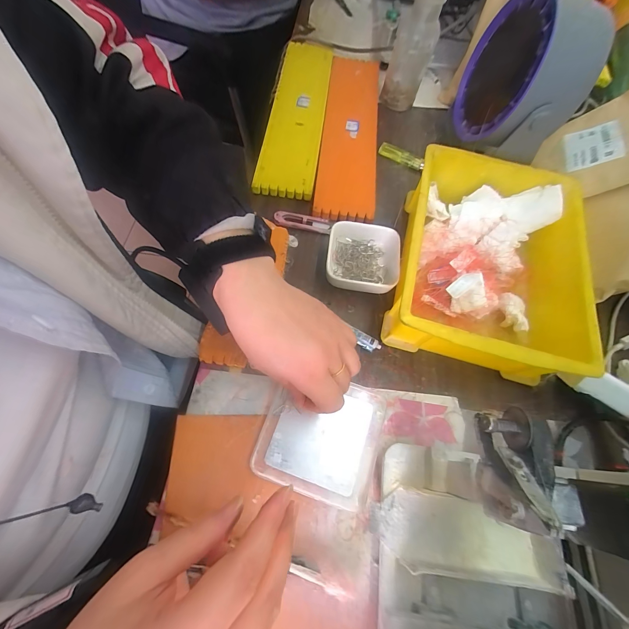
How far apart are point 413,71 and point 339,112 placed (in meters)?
0.122

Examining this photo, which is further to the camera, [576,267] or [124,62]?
[576,267]

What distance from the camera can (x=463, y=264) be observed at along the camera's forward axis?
0.329 metres

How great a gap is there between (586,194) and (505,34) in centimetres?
22.5

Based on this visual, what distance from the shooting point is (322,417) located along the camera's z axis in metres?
0.287

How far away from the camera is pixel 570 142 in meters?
0.398

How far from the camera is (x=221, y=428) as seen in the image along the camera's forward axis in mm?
280

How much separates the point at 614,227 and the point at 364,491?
1.272ft

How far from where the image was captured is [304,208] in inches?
15.66

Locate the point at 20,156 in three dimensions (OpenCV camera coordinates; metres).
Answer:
(-0.158, -0.085, 0.154)

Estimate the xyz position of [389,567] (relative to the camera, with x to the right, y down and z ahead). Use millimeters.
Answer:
(58, 198, 229)

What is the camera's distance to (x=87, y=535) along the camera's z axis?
266 mm

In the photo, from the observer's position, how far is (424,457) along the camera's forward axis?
26.0 centimetres

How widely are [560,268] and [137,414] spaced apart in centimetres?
49.5

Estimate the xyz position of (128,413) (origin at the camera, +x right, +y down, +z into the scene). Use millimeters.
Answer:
(-204, 109, 314)

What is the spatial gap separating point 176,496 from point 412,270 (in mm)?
297

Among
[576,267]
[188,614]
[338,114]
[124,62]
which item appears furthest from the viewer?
[338,114]

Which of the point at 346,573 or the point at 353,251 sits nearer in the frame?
the point at 346,573

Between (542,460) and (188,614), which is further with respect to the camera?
(542,460)

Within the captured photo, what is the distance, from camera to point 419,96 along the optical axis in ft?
1.748

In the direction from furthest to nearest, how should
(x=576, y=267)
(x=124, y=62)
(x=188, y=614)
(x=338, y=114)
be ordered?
(x=338, y=114) → (x=576, y=267) → (x=124, y=62) → (x=188, y=614)

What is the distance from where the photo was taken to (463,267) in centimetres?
33.0

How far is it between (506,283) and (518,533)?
250mm
